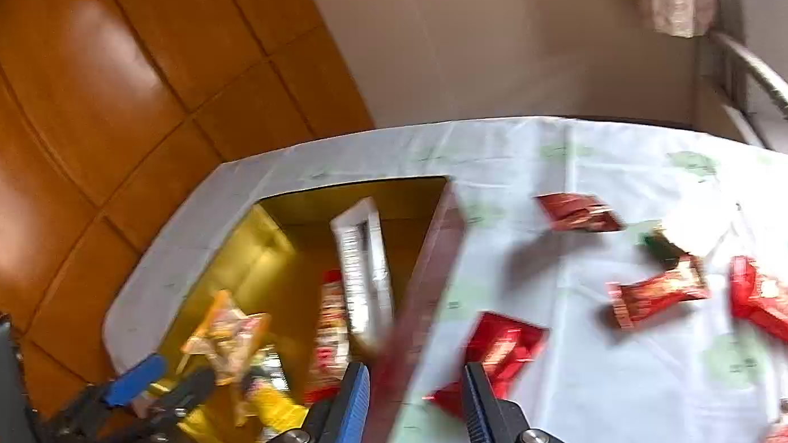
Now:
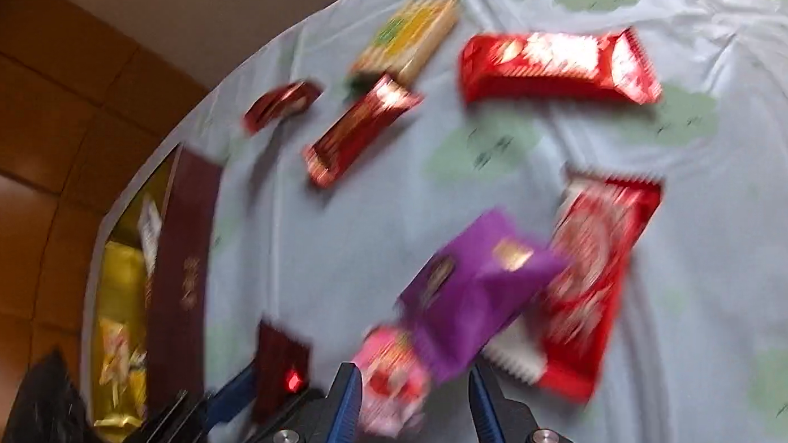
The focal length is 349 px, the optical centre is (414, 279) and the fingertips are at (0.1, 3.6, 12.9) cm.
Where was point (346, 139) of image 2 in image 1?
[656, 300]
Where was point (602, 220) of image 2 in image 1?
out of view
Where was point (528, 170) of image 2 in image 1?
[760, 390]
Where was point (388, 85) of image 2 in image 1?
[691, 269]
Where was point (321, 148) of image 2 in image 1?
[630, 293]
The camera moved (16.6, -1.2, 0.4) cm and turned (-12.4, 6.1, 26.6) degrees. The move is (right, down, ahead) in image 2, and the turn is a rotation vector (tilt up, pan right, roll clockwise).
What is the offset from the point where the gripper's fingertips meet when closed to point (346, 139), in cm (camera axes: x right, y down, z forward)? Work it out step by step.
Match in image 1: (656, 300)
Lens distortion: too large to triangulate
Depth ~ 19.9 cm
Right of the camera ~ -4.2 cm
Down from the camera ~ -8.6 cm
Offset = (right, down, depth) - fingertips = (-4.2, -8.6, 19.9) - (0.1, 3.6, 12.9) = (-4.3, -12.2, 7.0) cm
Would the fingertips close on that exact spot? no
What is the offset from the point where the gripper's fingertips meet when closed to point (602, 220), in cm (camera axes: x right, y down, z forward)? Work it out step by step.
Match in image 1: out of view, so can't triangulate
Depth ~ 12.1 cm
Right of the camera ~ 7.3 cm
Down from the camera ~ -2.3 cm
Offset = (right, down, depth) - fingertips = (7.3, -2.3, 12.1) - (0.1, 3.6, 12.9) = (7.2, -5.9, -0.8) cm
Would the fingertips close on that exact spot? no
